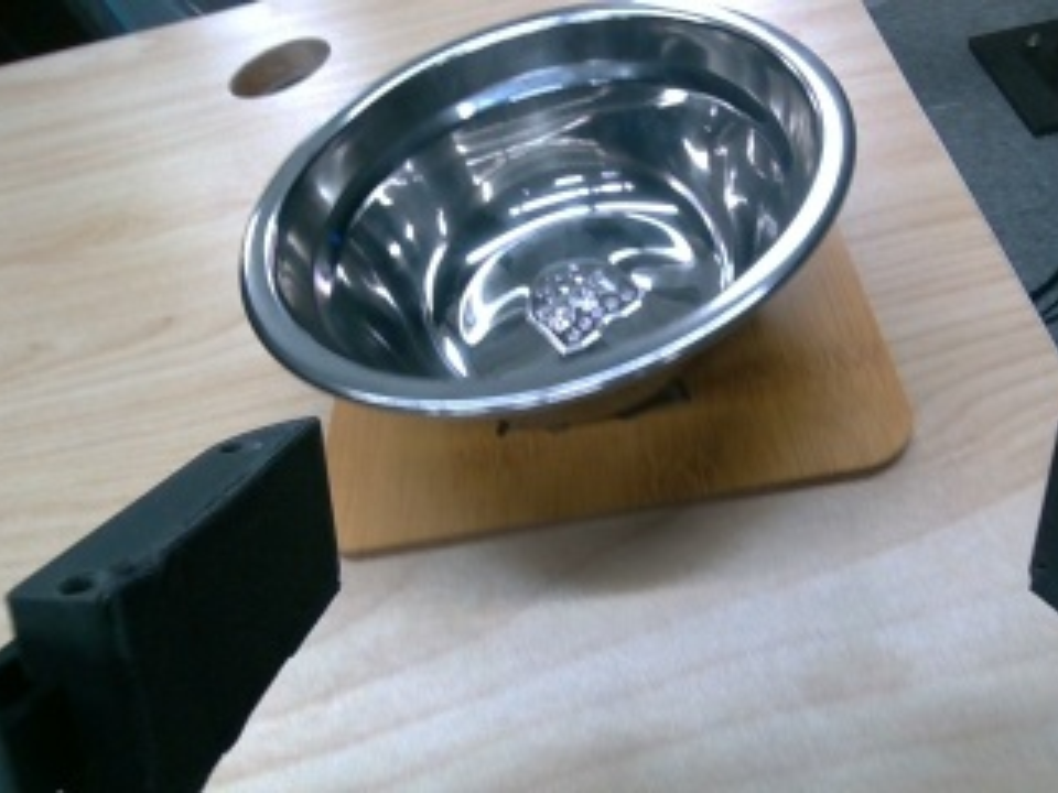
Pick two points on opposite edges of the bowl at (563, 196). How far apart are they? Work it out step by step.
Real size ≈ 12.9 cm
Opposite edges: (247, 246), (848, 179)
Apparent size = √((848 − 247)² + (246 − 179)²) = 605 px
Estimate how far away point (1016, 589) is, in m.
0.135
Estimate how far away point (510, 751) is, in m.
0.136
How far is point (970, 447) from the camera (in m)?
0.153
